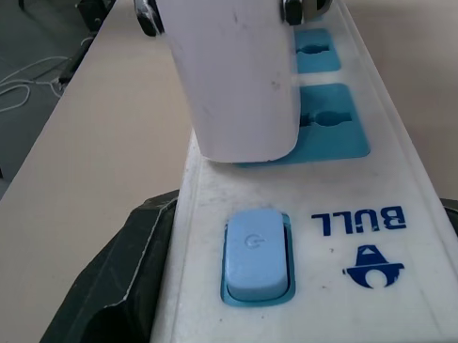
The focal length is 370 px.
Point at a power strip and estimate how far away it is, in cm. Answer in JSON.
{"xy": [371, 252], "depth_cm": 6.9}
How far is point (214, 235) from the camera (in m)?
0.073
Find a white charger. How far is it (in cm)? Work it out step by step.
Location: (229, 54)
Edge pixels: (172, 55), (293, 41)
Size in the image = sqrt((293 - 172)^2 + (55 - 41)^2) = 122 px
Actual size ≈ 2.6 cm
Depth = focal length * actual size / size in the image = 370 * 2.6 / 122 = 7.9 cm
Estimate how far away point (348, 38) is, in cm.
13.6
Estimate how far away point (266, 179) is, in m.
0.084
